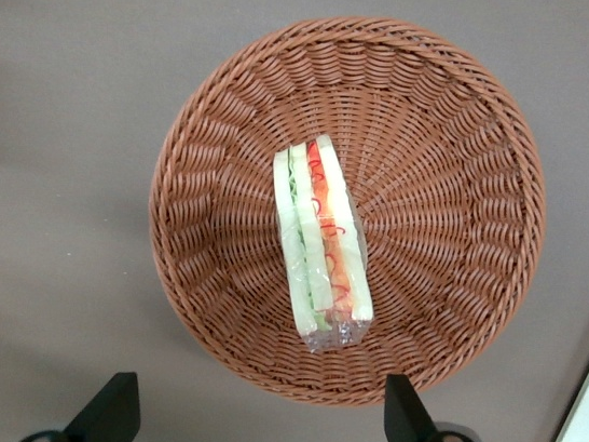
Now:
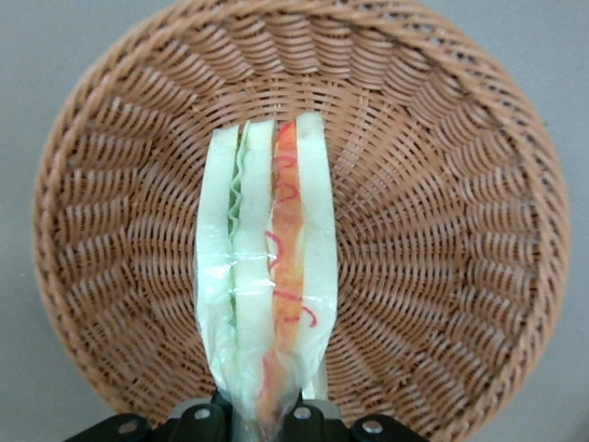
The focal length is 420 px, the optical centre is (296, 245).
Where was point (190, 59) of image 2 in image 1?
[254, 84]
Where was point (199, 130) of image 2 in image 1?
[259, 135]
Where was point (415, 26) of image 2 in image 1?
[409, 38]
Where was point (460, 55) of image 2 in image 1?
[441, 52]
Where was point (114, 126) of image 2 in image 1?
[203, 138]
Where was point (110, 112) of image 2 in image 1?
[202, 128]
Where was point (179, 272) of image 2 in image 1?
[254, 248]
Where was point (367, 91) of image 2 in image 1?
[378, 89]
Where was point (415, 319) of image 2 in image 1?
[440, 256]
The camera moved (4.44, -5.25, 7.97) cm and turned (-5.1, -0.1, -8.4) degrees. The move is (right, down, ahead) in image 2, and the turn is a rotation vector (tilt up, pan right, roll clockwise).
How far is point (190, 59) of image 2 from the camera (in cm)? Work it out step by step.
Match in image 1: (254, 84)
Lens distortion: small
Corrected for the turn = (254, 84) rotated by (5.1, 0.1, 8.4) degrees = (281, 35)
Shift in x = 281 - 190 = 91 px
Pixels from centre = 281 - 296 = -15 px
Depth = (focal length × move right - pixels from centre × move ahead) / shift = (420 × 4.44 - (-15) × 7.97) / 91 = (1864.8 - (-119.55)) / 91 = 1984.35 / 91 = 21.8 cm
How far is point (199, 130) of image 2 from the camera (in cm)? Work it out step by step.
Match in image 1: (259, 135)
Lens distortion: small
Corrected for the turn = (259, 135) rotated by (5.1, 0.1, 8.4) degrees = (278, 90)
Shift in x = 278 - 199 = 79 px
Pixels from centre = 278 - 296 = -18 px
Depth = (focal length × move right - pixels from centre × move ahead) / shift = (420 × 4.44 - (-18) × 7.97) / 79 = (1864.8 - (-143.46)) / 79 = 2008.26 / 79 = 25.4 cm
